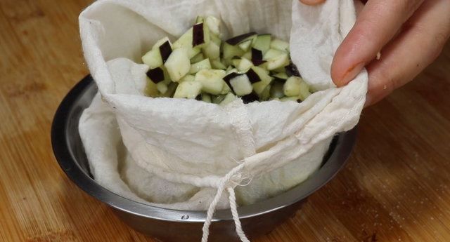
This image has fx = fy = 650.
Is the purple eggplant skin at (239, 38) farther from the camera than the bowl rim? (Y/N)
Y.
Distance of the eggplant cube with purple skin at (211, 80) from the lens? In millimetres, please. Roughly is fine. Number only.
339
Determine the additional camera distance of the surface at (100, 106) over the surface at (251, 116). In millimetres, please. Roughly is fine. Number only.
81
